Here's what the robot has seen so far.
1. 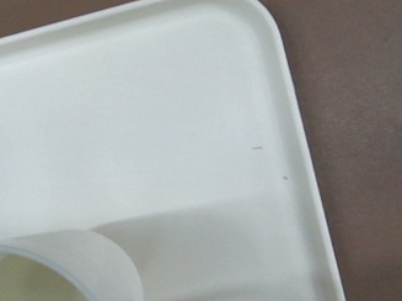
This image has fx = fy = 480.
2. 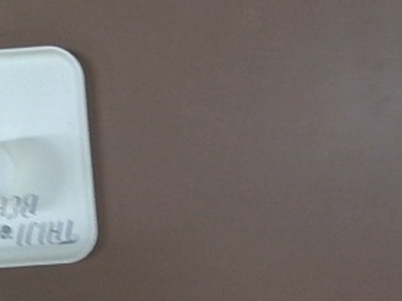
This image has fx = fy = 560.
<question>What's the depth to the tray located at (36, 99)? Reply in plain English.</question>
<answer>That's 59.5 cm.</answer>
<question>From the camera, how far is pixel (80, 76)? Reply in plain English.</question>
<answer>That's 59.2 cm.</answer>
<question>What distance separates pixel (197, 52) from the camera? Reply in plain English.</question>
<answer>58.8 cm from the camera.</answer>
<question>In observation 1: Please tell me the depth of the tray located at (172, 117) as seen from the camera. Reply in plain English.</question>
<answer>About 22.6 cm.</answer>
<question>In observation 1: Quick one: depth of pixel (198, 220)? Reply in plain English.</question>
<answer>Approximately 22.1 cm.</answer>
